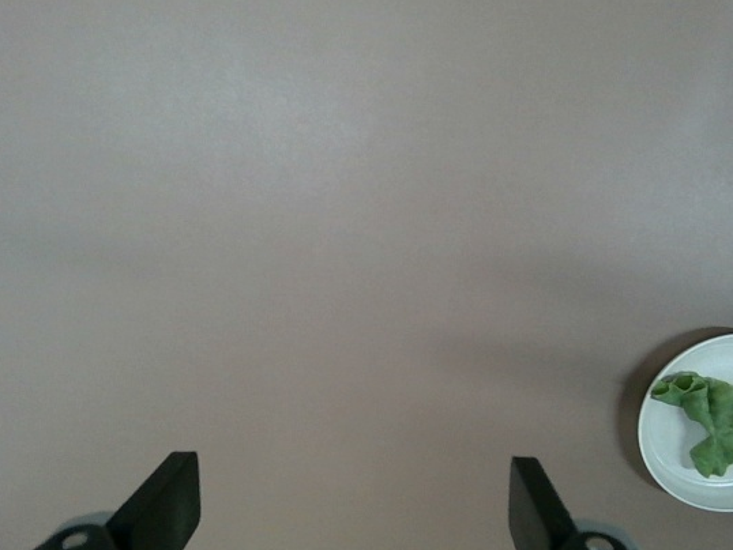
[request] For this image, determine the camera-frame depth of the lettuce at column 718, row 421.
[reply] 53.3 cm.
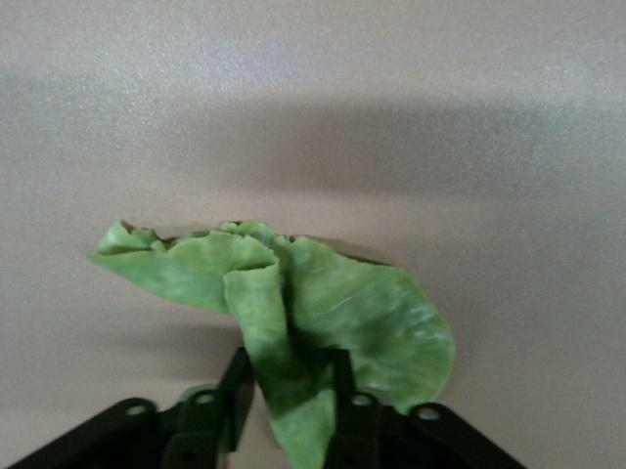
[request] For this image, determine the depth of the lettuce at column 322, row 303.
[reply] 14.1 cm.
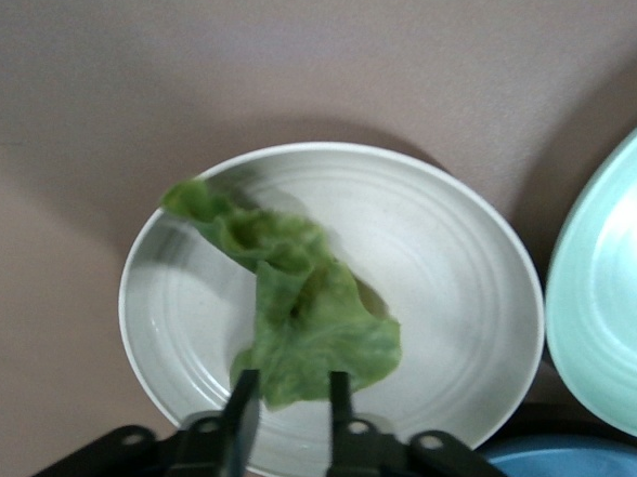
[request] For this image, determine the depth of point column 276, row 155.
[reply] 16.2 cm.
